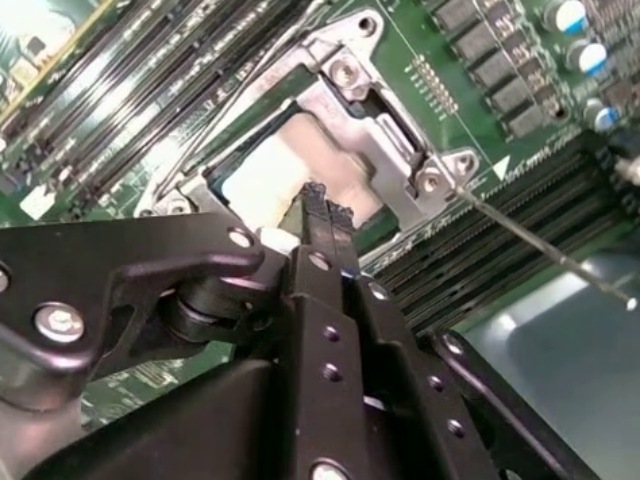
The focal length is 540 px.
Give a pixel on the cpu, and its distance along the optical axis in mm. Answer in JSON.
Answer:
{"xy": [263, 173], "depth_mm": 171}

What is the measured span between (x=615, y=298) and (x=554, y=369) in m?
0.034

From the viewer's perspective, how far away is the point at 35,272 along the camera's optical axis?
0.072m

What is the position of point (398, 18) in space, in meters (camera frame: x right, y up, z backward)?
(0.023, 0.064, -0.160)

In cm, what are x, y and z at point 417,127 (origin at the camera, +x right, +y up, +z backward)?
(3.1, 3.5, -17.4)

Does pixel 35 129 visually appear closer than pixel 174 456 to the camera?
No

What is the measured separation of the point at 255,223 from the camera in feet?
0.590

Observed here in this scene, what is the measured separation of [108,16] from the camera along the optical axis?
150mm

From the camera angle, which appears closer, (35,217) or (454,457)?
(454,457)

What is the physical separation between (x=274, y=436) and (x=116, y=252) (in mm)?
40

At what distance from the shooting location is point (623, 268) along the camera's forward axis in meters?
0.200

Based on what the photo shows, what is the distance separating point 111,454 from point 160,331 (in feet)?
0.153

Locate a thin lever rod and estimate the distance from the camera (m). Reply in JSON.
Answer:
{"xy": [546, 246], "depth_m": 0.146}

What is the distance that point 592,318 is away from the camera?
19.5cm

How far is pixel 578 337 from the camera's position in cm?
19.2

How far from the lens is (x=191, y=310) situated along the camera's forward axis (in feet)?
0.350

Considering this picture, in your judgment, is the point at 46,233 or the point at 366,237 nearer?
the point at 46,233

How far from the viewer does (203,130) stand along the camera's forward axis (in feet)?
0.555

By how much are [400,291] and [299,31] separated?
9.9 centimetres
